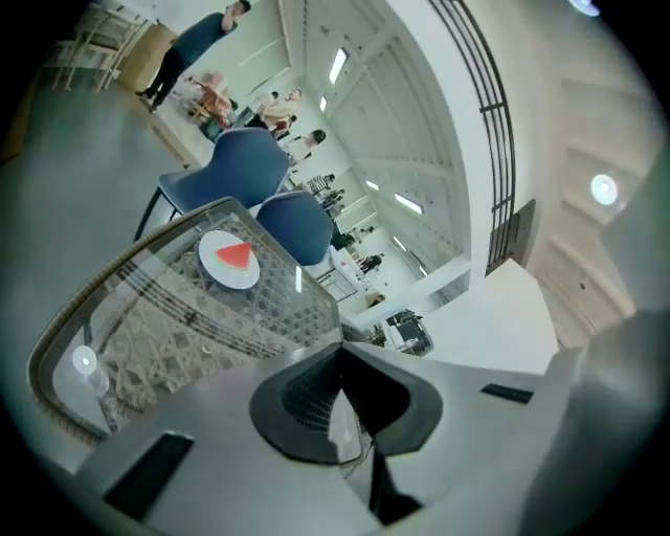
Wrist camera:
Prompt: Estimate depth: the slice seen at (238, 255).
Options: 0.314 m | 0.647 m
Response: 0.314 m

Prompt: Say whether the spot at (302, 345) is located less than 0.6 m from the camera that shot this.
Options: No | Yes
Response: Yes

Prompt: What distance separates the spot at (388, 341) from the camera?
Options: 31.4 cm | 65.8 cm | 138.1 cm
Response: 138.1 cm

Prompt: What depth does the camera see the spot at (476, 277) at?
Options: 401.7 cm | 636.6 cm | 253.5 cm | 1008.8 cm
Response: 253.5 cm

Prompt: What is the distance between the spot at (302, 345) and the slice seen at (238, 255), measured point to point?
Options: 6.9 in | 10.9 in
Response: 10.9 in

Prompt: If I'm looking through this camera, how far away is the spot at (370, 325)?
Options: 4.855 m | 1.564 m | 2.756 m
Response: 2.756 m

